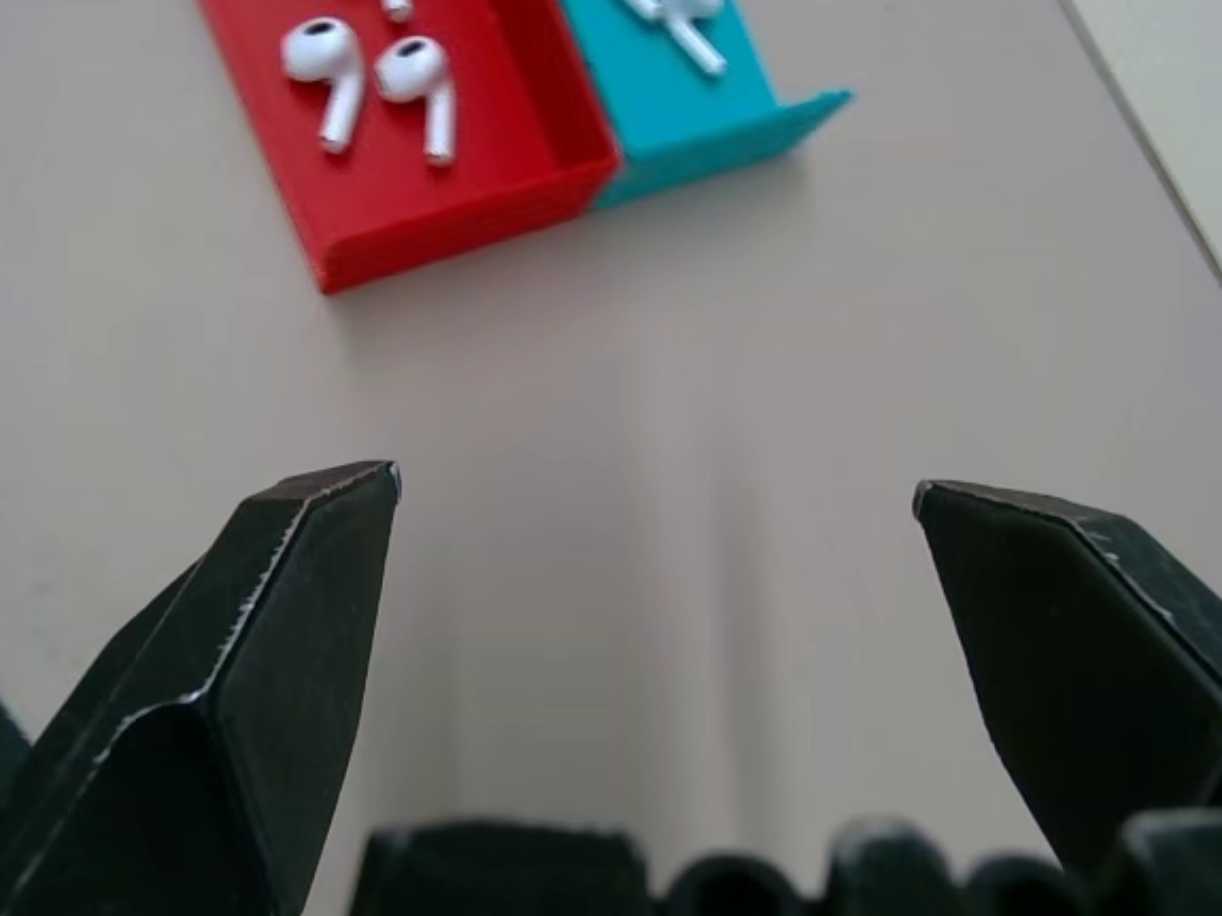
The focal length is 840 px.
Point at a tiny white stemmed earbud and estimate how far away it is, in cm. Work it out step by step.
Location: (321, 52)
Edge pixels: (304, 22), (353, 121)
Size in pixels = √((353 - 304)² + (121 - 22)²) = 110 px
Actual size ≈ 2.5 cm
Depth = focal length · actual size / size in pixels = 840 · 2.5 / 110 = 19.1 cm
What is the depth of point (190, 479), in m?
0.183
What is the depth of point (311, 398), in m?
0.194
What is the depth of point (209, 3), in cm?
19.9
